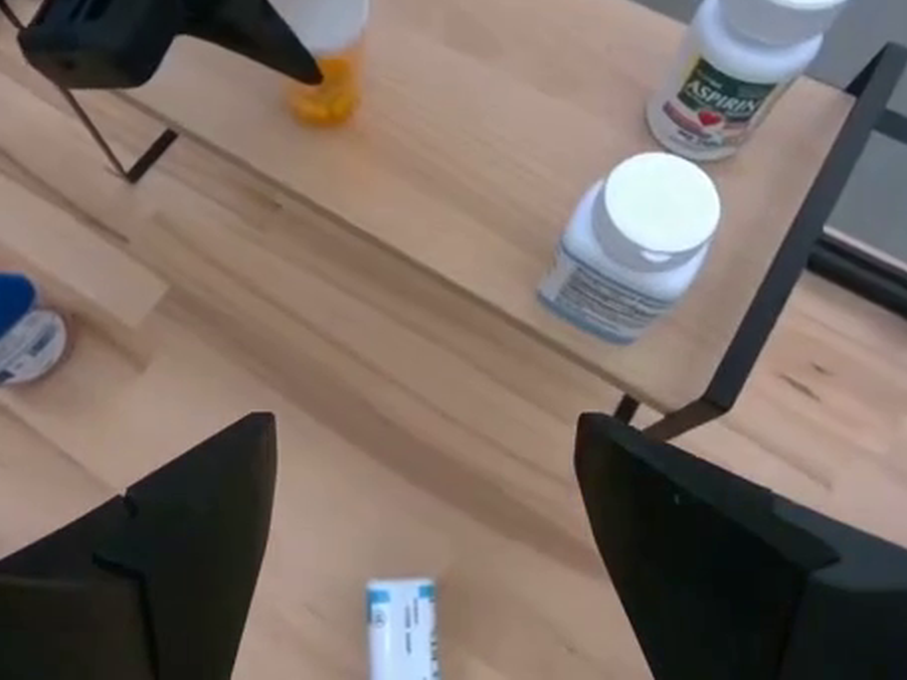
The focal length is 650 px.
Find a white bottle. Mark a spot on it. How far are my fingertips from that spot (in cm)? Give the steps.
Where the fingertips would meet: pixel (434, 438), depth: about 10.9 cm
White bottle: pixel (768, 12), depth: about 23.6 cm
Ahead = object depth - fingertip depth = 23.6 - 10.9 = 12.7 cm
Right of the fingertips: about 13.6 cm
Down from the fingertips: about -13.5 cm
Distance = sqrt(ahead^2 + right^2 + down^2) = sqrt(12.7^2 + 13.6^2 + (-13.5)^2) = 23.0 cm
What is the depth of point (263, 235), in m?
0.481
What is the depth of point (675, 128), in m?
0.304
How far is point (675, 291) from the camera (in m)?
0.234
